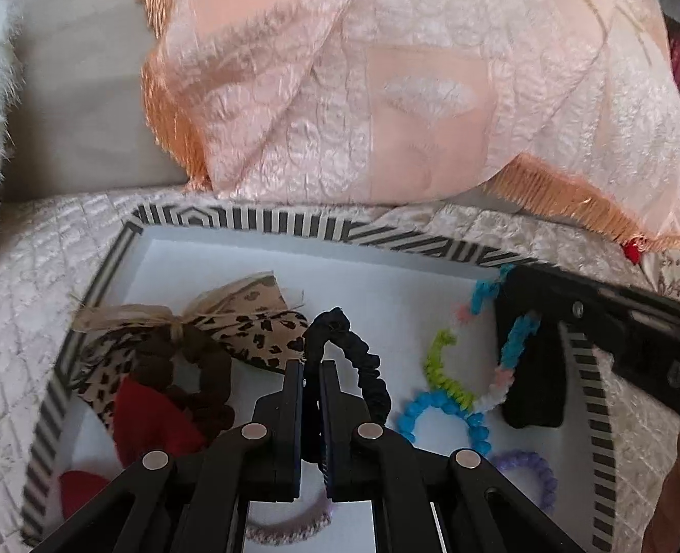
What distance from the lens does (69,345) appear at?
4.64 inches

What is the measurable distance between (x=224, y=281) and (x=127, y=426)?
0.114 metres

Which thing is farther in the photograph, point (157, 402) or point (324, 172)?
point (324, 172)

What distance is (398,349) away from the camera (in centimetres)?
18.7

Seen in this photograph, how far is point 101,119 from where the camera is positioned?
221 millimetres

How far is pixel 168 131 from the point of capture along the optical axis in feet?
0.661

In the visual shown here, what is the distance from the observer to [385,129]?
234 millimetres

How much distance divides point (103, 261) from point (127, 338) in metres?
0.059

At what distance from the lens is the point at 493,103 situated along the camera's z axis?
0.205m

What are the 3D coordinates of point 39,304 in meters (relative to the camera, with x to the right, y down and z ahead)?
(-0.232, 0.018, 0.163)

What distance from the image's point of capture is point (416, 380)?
17.6cm

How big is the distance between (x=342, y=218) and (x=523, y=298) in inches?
4.74

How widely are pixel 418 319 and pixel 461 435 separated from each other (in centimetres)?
8.0

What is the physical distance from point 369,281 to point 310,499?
14.0 centimetres

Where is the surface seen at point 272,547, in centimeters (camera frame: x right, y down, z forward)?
(-2.8, 12.8, 10.7)

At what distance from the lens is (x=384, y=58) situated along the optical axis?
201 mm

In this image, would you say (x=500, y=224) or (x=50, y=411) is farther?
(x=500, y=224)

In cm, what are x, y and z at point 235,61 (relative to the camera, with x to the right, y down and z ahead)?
(-6.7, -15.2, 17.6)

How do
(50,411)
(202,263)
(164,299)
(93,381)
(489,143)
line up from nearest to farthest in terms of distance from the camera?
(50,411)
(93,381)
(164,299)
(202,263)
(489,143)

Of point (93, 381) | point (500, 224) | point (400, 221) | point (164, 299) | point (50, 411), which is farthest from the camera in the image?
point (500, 224)

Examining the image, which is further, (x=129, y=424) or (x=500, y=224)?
(x=500, y=224)

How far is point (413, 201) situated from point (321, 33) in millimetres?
161

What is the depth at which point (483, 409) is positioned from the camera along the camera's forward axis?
0.162 m
